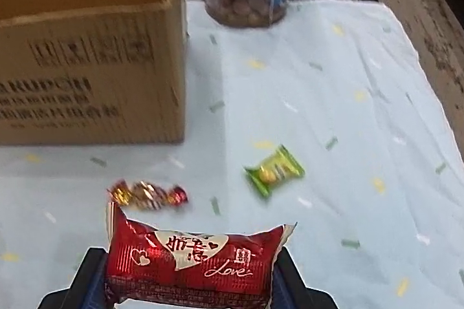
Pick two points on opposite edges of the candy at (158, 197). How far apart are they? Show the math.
True size ≈ 6.3 cm
Edge pixels: (109, 189), (186, 202)
Size in pixels = √((186 − 109)² + (202 − 189)²) = 78 px
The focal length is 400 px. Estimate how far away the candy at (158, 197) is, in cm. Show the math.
Depth = focal length × true size ÷ size in pixels = 400 × 6.3 ÷ 78 = 32.3 cm
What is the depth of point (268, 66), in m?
0.39
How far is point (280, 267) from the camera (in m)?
0.10
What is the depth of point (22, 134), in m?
0.34
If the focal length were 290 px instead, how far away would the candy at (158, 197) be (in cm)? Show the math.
Depth = focal length × true size ÷ size in pixels = 290 × 6.3 ÷ 78 = 23.4 cm
